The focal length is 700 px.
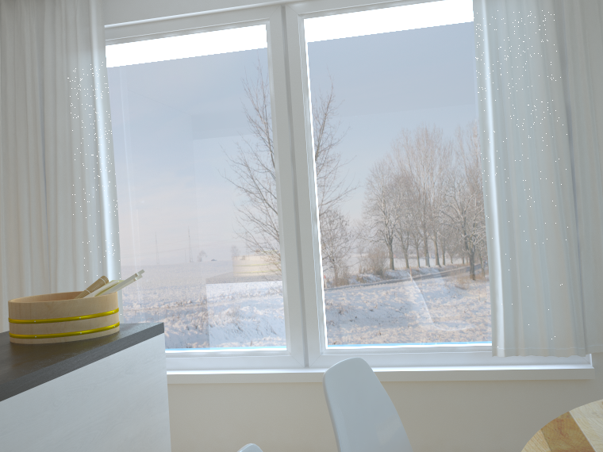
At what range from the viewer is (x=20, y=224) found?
151 inches

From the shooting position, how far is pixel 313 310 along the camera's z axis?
144 inches

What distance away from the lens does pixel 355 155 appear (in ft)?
12.0

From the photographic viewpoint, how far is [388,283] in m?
3.63

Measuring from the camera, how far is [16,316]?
234 cm

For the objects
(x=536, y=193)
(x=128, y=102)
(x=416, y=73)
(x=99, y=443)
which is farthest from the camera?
(x=128, y=102)

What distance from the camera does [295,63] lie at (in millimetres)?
3669

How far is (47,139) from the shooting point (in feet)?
12.4

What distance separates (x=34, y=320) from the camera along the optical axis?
230 cm

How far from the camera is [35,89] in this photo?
3821 mm

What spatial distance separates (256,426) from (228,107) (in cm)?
169

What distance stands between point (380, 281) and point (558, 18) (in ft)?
5.02

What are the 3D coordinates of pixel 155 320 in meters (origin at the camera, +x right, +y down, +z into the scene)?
(-0.81, 0.52, 3.87)

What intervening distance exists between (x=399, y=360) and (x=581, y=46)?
1735mm

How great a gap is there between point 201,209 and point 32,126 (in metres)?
1.06

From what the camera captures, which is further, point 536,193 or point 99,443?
point 536,193

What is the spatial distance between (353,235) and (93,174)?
1.45 metres

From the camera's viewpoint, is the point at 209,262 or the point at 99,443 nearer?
the point at 99,443

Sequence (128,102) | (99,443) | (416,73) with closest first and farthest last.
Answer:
1. (99,443)
2. (416,73)
3. (128,102)

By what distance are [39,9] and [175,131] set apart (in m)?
1.05

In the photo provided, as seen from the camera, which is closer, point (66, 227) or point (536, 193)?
point (536, 193)

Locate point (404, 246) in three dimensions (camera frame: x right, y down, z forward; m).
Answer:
(0.52, 0.10, 3.61)

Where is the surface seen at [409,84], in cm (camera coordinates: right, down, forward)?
(55, -72, 359)
